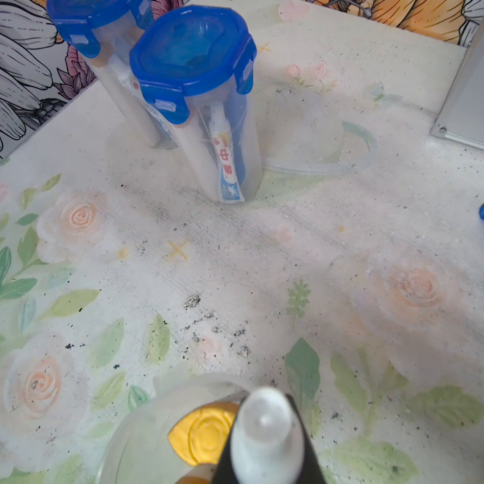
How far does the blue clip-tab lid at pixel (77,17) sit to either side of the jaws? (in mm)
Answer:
154 mm left
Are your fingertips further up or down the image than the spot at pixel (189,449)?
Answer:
Up
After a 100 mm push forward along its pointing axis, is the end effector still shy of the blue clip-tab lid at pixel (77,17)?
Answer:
Yes
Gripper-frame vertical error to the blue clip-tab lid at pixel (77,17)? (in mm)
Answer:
149 mm up
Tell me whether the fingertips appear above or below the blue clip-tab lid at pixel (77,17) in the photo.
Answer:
Below
